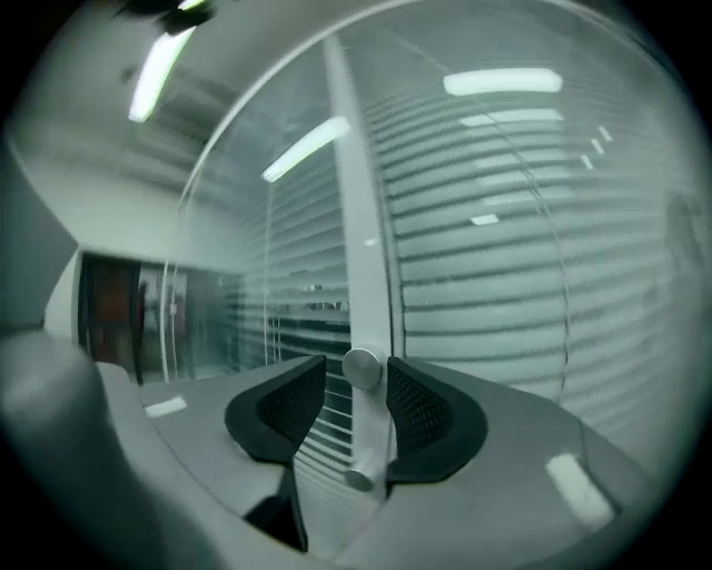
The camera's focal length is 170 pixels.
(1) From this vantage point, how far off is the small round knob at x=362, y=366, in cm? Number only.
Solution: 10.9
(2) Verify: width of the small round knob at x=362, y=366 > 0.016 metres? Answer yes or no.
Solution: Yes
